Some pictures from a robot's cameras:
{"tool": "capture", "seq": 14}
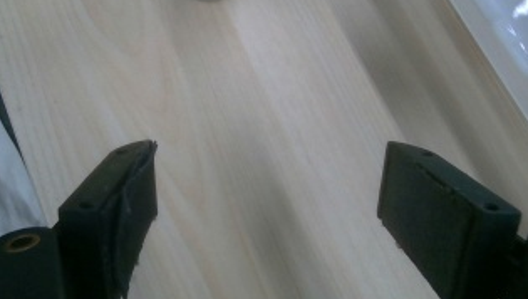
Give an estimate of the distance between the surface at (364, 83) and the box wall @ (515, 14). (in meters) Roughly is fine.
About 0.06 m.
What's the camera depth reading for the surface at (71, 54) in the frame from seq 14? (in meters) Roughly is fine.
About 0.16 m.
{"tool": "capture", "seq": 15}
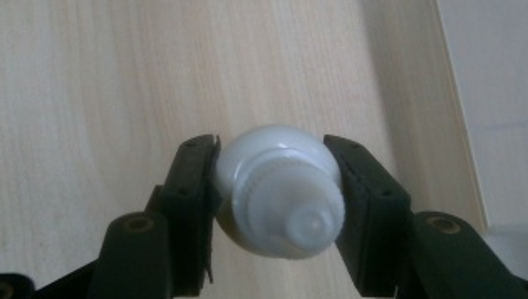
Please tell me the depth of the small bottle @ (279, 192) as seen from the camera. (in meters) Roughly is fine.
About 0.07 m.
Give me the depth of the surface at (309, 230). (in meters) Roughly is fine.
About 0.07 m.
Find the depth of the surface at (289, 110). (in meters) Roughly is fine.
About 0.16 m.
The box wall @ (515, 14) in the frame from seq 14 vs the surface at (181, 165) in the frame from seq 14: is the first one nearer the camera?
Yes.
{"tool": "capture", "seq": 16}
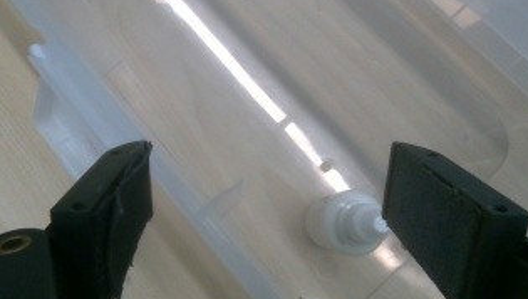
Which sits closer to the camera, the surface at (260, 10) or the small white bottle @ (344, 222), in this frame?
The small white bottle @ (344, 222).
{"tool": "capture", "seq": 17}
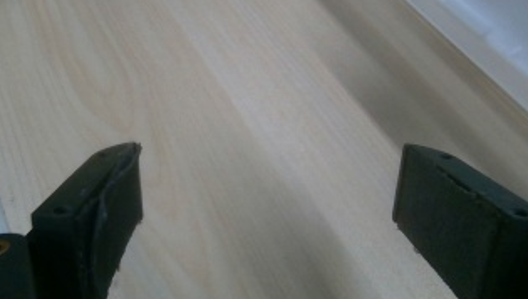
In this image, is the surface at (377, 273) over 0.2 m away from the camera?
No.
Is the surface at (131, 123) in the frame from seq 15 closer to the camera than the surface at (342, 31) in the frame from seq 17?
Yes.
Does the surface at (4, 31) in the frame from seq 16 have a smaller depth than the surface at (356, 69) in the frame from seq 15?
No.
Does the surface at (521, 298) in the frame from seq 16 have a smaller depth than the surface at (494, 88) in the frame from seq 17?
Yes.
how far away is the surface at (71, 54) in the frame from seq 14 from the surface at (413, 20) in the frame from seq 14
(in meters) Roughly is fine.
About 0.17 m.
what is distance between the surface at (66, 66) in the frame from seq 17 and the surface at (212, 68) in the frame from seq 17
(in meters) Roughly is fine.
About 0.07 m.
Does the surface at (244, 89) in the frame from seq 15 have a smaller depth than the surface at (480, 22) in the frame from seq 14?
Yes.
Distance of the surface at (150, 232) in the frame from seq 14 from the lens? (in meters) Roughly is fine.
About 0.15 m.
